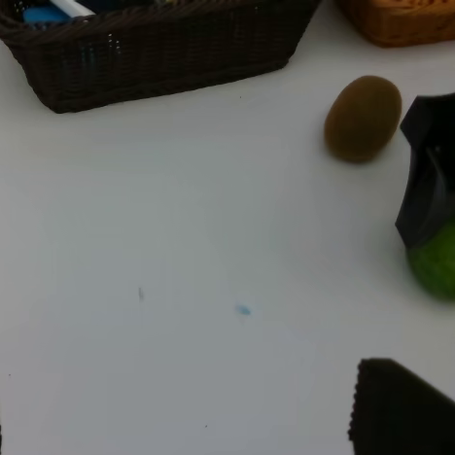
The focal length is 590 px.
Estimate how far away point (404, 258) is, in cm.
43.8
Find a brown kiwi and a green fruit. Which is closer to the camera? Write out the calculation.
Brown kiwi: at (363, 117), depth: about 46.5 cm
Green fruit: at (440, 269), depth: about 38.2 cm
Depths: 38.2 < 46.5
Answer: green fruit
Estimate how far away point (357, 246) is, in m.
0.444
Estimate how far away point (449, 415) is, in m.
0.094
